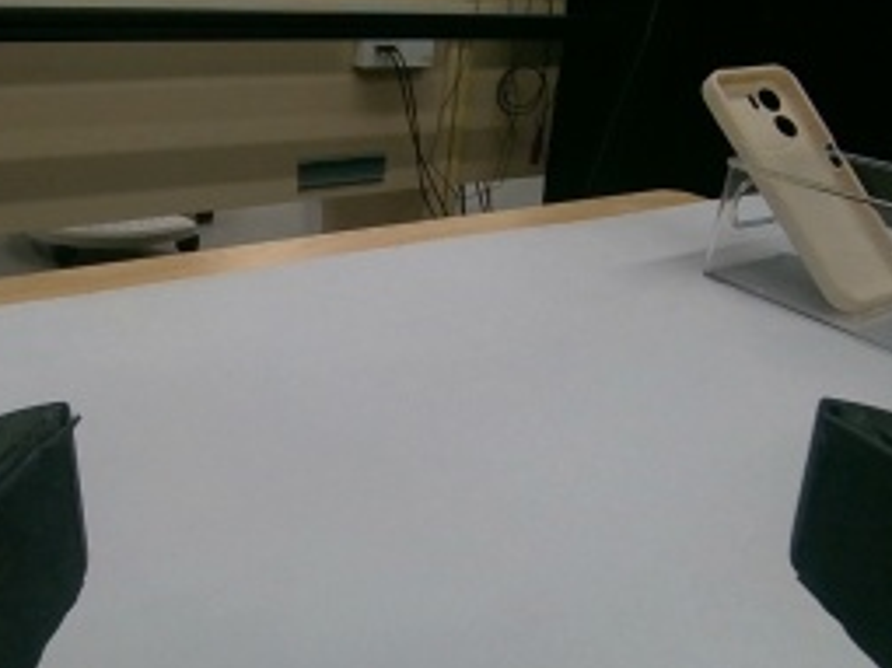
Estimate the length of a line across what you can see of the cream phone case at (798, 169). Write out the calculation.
Real size ≈ 17.3 cm
Opposite edges: (735, 67), (882, 305)
Size in pixels = √((882 - 735)² + (305 - 67)²) = 280 px
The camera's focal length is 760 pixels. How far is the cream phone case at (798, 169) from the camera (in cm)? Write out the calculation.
Depth = focal length · real size / size in pixels = 760 · 17.3 / 280 = 47.0 cm
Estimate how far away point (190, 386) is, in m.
0.34
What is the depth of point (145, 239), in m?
2.09
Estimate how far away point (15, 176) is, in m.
1.33
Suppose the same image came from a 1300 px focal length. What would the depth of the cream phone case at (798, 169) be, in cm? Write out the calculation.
Depth = focal length · real size / size in pixels = 1300 · 17.3 / 280 = 80.3 cm
